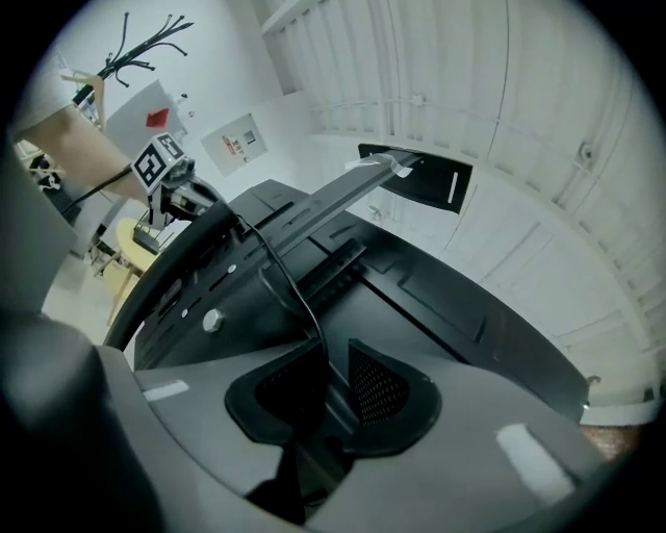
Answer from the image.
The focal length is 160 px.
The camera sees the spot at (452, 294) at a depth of 0.190 metres.
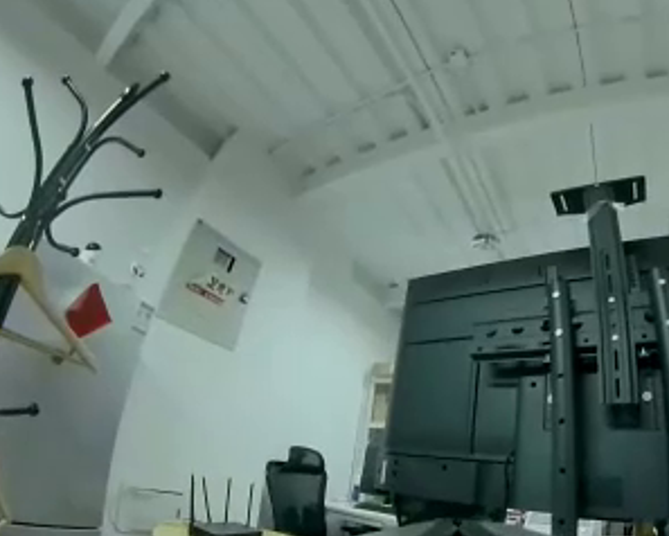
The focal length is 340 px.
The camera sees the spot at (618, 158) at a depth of 1.588 metres.
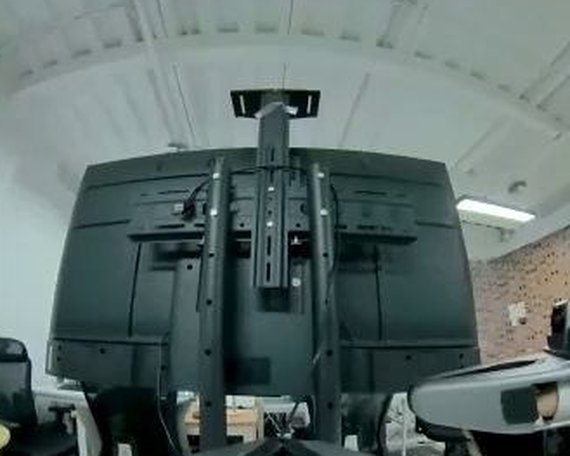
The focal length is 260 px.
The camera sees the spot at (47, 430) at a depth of 1.028 metres.
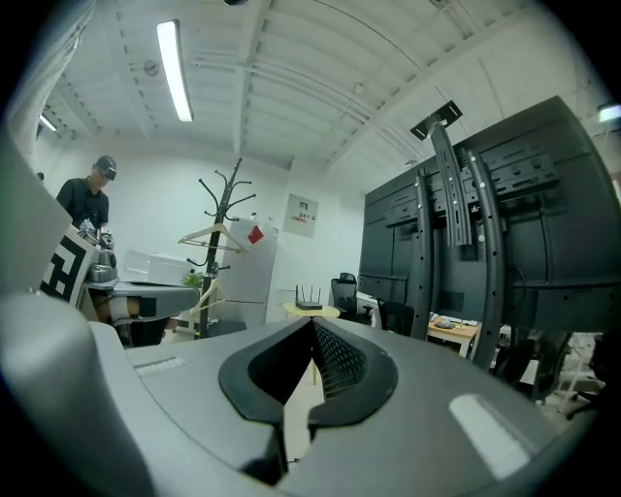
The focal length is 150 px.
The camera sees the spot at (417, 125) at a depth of 0.477 metres.
